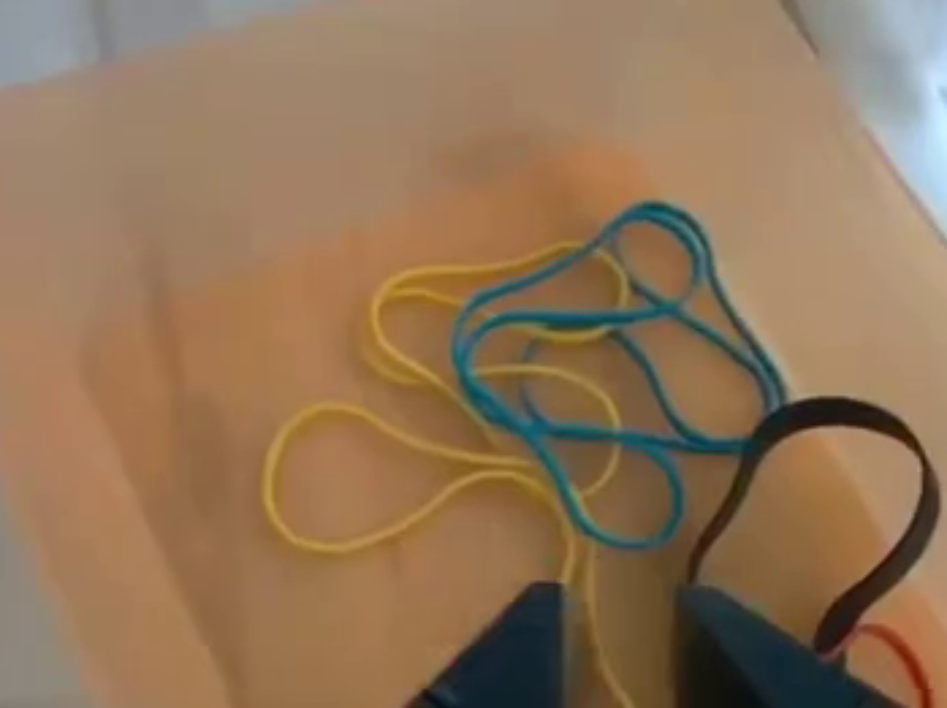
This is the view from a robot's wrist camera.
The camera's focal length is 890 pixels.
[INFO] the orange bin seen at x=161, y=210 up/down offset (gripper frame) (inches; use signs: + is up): 1.6
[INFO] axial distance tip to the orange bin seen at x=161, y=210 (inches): 5.9
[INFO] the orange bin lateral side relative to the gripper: left
